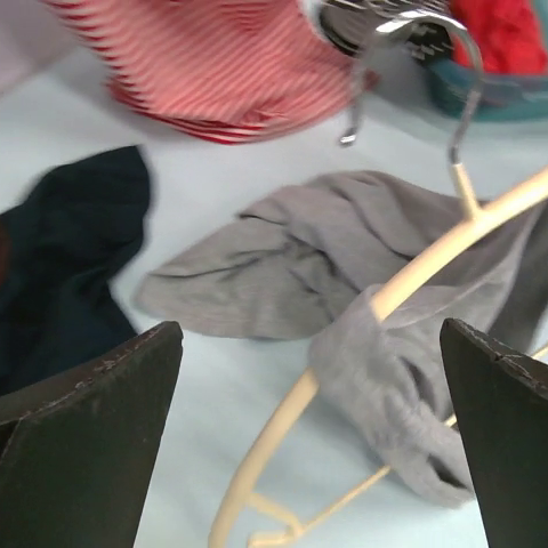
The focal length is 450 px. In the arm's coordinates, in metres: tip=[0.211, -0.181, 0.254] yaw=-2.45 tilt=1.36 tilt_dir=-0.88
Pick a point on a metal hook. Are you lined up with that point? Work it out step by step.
Metal hook: pixel (386, 31)
Spot straight below the gripper: (313, 368)
Offset right in the image ≈ 0.071 m
Offset up in the image ≈ 0.350 m
Image right, in the arm's axes = (cos(yaw), sin(yaw)) = (cos(-2.45), sin(-2.45)) = (-0.770, -0.638)
Image up, in the arm's axes = (-sin(yaw), cos(yaw)) = (0.638, -0.770)
Move = offset right · image right + offset up · image up = 0.071 · (-0.770, -0.638) + 0.350 · (0.638, -0.770) = (0.169, -0.315) m
New position = tip + move = (0.211, -0.181) + (0.169, -0.315) = (0.380, -0.496) m
Distance to move = √(0.169² + (-0.315)²) = 0.357 m
Lined up (within 0.02 m)? 0.357 ≥ 0.02, so no
